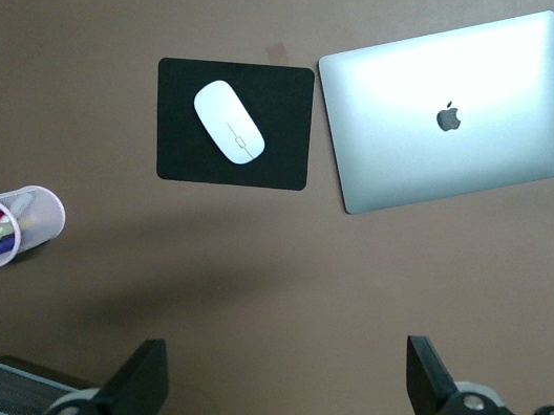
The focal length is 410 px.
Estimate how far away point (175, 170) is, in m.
0.558
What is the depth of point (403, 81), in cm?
52.2
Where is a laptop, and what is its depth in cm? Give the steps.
Pixel: (452, 112)
Endpoints: (435, 34), (465, 192)
Size in the image = √((465 - 435)² + (192 - 34)²) = 161 px
Physical size ≈ 21.0 cm
Depth = focal length · physical size / size in the image = 410 · 21.0 / 161 = 53.5 cm
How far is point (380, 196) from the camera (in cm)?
55.0
